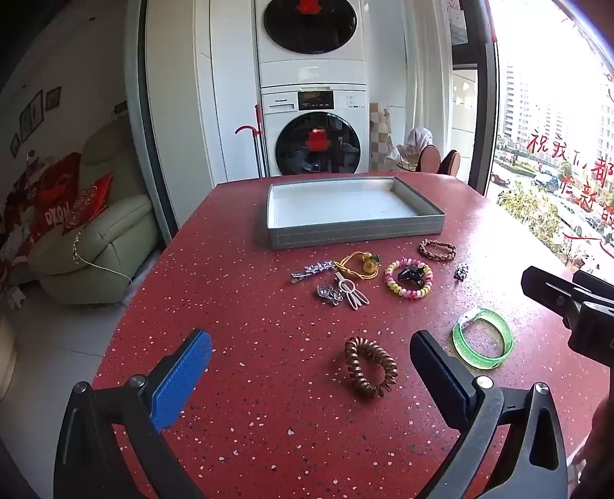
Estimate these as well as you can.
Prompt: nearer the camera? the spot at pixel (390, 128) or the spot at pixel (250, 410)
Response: the spot at pixel (250, 410)

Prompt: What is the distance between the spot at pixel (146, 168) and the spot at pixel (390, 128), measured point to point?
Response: about 144.0 cm

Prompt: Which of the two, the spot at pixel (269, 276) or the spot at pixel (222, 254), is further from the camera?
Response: the spot at pixel (222, 254)

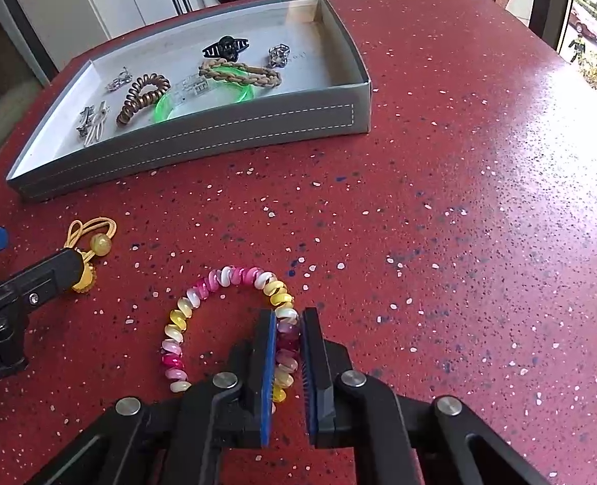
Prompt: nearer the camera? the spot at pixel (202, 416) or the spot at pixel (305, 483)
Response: the spot at pixel (202, 416)

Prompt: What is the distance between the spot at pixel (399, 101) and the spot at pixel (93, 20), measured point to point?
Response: about 102.7 cm

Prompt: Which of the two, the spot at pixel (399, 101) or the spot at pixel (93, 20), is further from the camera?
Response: the spot at pixel (93, 20)

